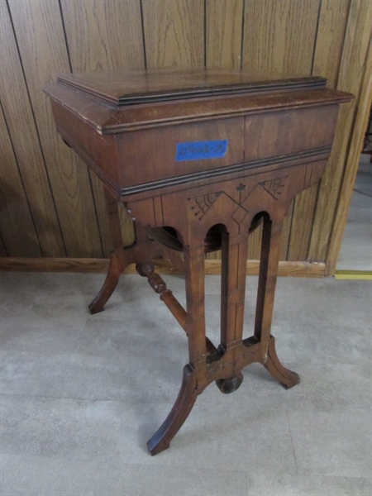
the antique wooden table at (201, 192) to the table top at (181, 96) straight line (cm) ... 16.8
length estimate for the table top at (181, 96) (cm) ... 49.9
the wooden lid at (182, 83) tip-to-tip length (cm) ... 47.3
